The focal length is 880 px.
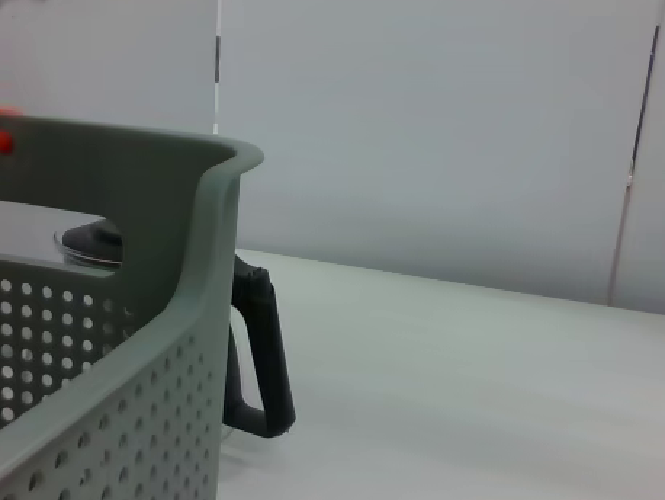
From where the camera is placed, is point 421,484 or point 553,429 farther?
point 553,429

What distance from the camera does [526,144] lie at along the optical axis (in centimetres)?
81.5

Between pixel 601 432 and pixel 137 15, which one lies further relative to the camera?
pixel 137 15

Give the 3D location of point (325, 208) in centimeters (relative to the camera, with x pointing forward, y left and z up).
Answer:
(87.9, 0.7, 4.1)

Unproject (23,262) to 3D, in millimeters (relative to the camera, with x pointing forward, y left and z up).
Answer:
(379, 134, -5)

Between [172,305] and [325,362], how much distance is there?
0.38m

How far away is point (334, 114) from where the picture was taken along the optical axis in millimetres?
855

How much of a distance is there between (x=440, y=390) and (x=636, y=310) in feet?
0.99

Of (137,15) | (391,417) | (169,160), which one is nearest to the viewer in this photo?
(169,160)

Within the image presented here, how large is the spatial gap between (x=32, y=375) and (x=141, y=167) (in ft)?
0.38

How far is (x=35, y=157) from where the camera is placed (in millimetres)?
360

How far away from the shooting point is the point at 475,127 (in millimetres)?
823

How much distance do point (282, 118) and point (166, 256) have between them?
53.6 cm

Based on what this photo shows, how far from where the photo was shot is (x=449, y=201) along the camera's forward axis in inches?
33.25

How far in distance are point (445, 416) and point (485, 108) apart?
0.35m

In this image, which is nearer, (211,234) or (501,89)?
(211,234)

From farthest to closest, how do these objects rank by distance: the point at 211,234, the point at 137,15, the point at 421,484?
the point at 137,15 > the point at 421,484 > the point at 211,234

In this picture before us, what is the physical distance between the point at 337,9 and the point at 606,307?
0.36 metres

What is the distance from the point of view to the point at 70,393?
0.639 feet

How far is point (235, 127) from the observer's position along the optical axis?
0.89m

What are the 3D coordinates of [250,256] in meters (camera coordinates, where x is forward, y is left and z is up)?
(0.874, 0.081, -0.006)

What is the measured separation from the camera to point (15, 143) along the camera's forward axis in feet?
1.19

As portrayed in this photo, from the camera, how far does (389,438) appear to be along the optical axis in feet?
1.73
